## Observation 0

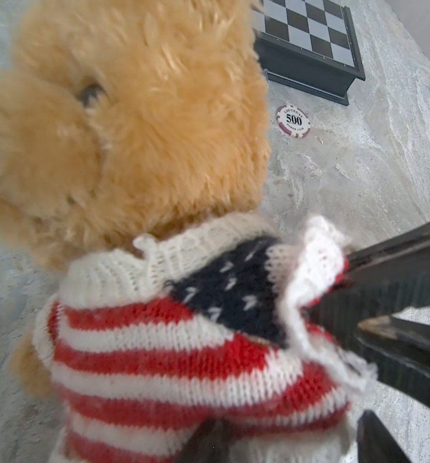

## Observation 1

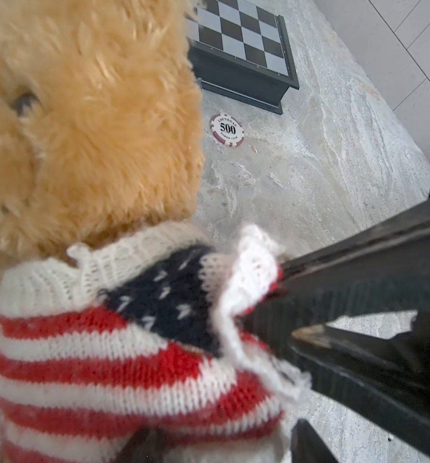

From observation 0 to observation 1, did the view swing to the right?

yes

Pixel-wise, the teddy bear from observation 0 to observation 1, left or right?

left

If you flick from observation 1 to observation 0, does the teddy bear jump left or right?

right

